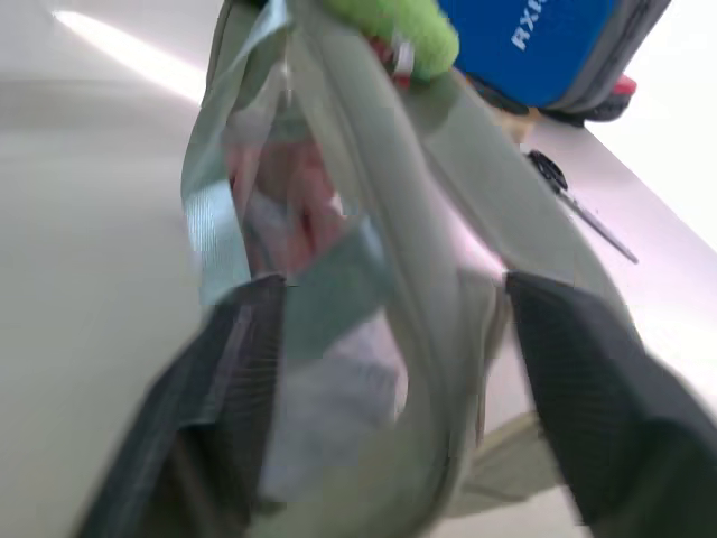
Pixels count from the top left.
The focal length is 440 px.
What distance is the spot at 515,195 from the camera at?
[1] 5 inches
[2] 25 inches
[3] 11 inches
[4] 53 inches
[1] 5 inches
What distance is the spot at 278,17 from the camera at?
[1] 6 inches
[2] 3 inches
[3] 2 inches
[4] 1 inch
[1] 6 inches
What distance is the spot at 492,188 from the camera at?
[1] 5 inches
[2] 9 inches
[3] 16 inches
[1] 5 inches
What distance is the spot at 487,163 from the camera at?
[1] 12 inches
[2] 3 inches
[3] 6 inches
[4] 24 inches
[3] 6 inches
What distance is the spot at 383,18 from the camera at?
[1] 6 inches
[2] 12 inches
[1] 6 inches
